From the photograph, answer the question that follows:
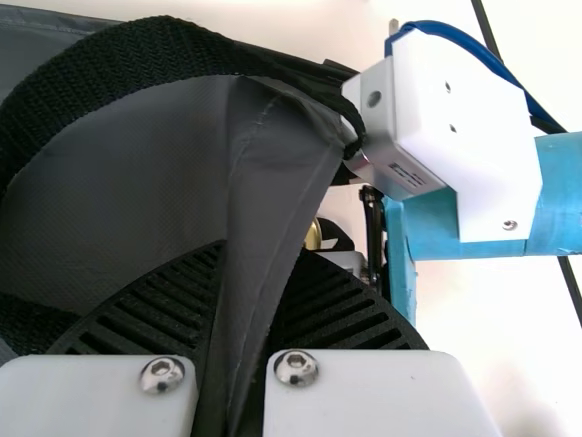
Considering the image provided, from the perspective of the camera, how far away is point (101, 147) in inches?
10.85

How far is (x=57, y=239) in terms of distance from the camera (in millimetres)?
250

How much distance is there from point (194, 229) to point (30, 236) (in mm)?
105

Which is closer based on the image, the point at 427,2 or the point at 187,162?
the point at 187,162

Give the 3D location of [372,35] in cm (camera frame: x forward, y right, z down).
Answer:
(43.2, 9.0, -20.3)

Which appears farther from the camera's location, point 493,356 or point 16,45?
point 493,356

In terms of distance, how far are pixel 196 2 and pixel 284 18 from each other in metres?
0.089

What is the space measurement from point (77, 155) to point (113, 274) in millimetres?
88

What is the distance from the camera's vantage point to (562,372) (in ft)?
1.294

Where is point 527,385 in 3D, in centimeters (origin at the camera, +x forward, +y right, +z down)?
(37.9, 22.8, 16.1)

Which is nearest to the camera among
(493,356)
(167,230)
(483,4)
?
(167,230)

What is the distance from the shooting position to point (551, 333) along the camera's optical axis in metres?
0.401

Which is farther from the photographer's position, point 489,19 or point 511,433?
point 489,19

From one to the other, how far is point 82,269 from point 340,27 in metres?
0.350

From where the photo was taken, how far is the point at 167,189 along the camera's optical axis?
287 millimetres

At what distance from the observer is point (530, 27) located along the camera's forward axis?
0.514 m

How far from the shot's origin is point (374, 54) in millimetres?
429

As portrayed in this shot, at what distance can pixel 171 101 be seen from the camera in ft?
0.980

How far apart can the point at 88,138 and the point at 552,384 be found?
1.548 feet

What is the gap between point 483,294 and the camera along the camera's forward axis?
1.278 feet

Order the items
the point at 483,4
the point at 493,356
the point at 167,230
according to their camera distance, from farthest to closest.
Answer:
the point at 483,4 → the point at 493,356 → the point at 167,230

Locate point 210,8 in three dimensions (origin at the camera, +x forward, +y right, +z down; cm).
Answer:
(37.6, -7.9, -20.5)

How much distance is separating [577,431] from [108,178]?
48.4cm
